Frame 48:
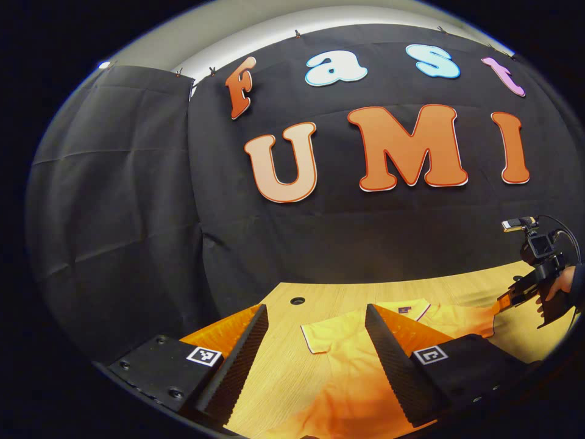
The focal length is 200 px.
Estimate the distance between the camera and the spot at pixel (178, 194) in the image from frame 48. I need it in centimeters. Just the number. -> 77
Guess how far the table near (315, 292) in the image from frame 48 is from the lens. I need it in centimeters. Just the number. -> 69
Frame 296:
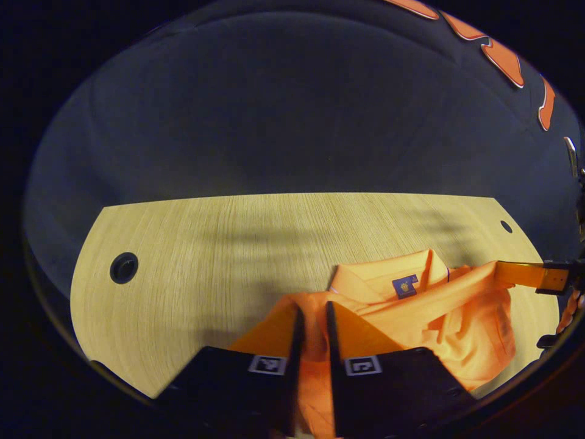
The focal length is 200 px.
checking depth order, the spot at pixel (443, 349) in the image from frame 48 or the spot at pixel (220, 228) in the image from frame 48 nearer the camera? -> spot at pixel (443, 349) in the image from frame 48
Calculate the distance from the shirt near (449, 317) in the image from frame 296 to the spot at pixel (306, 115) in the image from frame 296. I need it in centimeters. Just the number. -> 32
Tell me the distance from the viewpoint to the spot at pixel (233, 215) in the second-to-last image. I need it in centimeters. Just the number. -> 81
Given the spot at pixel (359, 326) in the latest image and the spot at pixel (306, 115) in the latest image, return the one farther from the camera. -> spot at pixel (306, 115) in the latest image
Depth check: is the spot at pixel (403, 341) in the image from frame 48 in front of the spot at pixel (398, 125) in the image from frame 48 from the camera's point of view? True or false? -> true
